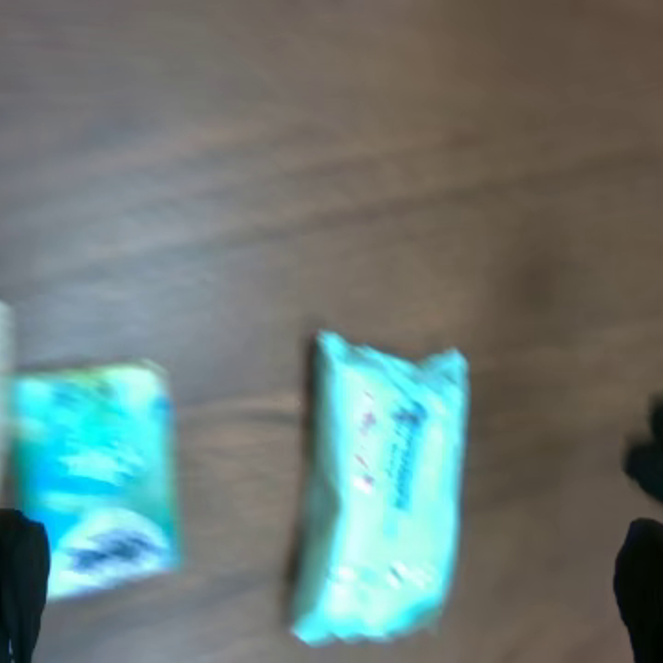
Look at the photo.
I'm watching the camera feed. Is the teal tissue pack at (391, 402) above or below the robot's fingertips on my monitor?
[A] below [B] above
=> B
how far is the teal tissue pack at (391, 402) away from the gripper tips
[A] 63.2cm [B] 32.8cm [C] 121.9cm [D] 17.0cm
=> D
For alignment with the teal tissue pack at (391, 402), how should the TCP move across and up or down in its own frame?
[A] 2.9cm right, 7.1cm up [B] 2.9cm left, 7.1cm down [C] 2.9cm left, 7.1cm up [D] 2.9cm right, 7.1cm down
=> D
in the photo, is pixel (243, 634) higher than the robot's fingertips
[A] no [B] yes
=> A
